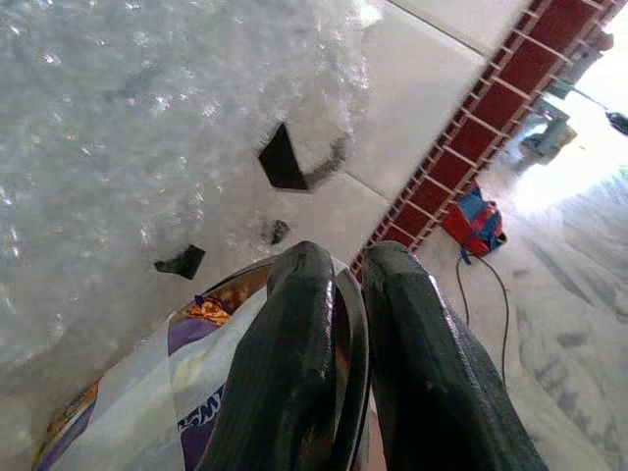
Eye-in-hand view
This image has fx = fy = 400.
For this image, determine the depth of the point at <492, 49>. In millimeters, please. Just the number. -> 441
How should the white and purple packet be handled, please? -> Grip it gently to avoid tearing it.
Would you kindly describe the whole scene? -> Two dark gripper fingers are at the bottom of the view, next to a shiny metal rim and a white and purple packet. Clear bubble wrap with some dark pieces on it fills the upper left. On the right, a strip of dark red tiles runs alongside a pale floor, where a red and blue item and a dark cord can be seen.
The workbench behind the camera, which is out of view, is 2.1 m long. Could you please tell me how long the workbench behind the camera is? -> The workbench behind the camera is 2.1 m long.
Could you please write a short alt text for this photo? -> Two dark gripper fingers reach over a metal rim beside a white and purple packet, with bubble wrap nearby.
Is it more than 200mm from the camera to the point seen at <186, 412>? -> No.
